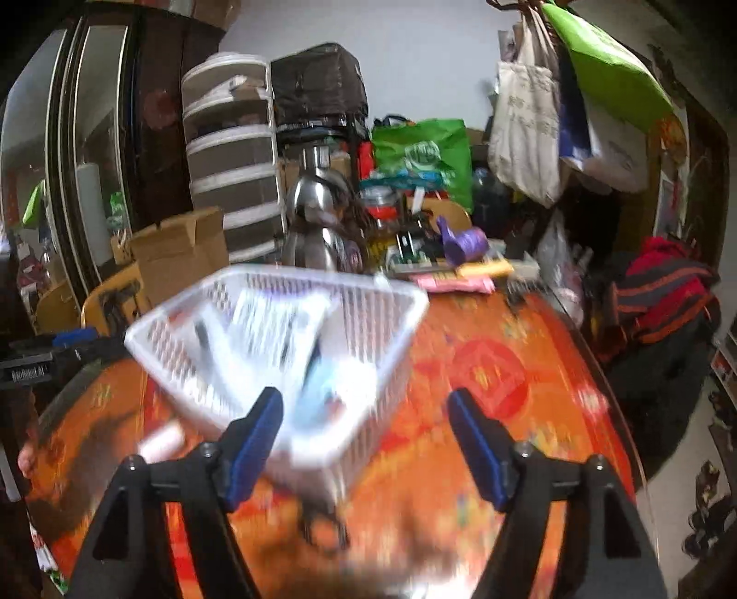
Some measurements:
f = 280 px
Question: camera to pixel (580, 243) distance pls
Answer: Approximately 627 mm.

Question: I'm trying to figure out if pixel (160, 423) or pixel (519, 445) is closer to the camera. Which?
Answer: Pixel (519, 445).

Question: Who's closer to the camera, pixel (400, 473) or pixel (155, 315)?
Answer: Pixel (400, 473).

